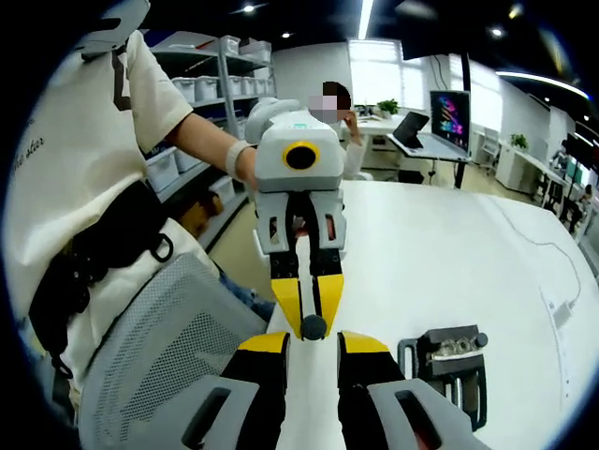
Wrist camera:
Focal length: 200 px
Measure the width of the stopper from the image. I need it in cm.
Answer: 1.6
